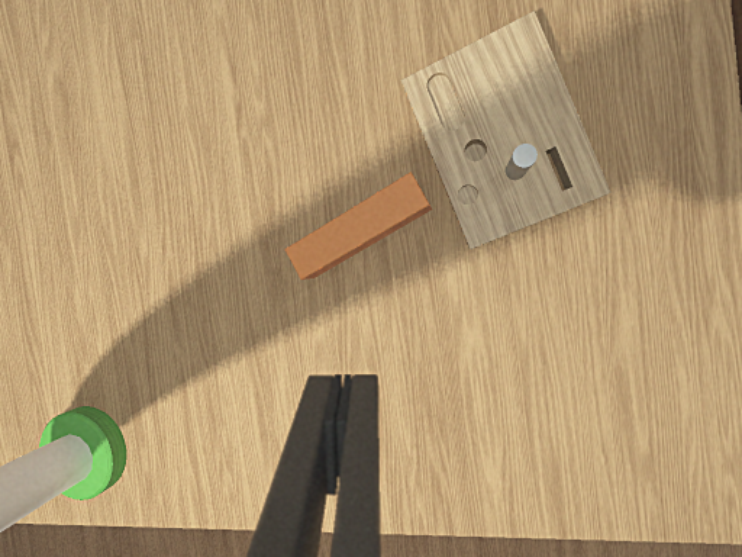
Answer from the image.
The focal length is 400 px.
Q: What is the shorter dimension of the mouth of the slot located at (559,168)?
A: Around 8 mm.
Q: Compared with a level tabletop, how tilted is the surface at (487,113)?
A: Around 0°.
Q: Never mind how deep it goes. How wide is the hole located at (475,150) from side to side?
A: Around 16 mm.
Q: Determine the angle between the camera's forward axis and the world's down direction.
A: Around 13°.
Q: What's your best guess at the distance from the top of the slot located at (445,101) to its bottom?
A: Around 5 mm.
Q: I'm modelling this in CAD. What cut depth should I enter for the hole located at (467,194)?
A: Around 5 mm.
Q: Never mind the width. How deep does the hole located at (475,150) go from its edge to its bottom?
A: Around 14 mm.
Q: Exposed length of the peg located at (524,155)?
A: Around 44 mm.
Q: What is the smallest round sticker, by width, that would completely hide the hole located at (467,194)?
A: Around 15 mm.
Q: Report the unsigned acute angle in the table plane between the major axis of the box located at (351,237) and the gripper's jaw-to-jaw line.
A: Around 29°.
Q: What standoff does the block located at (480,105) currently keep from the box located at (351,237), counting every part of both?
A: Around 15 mm.
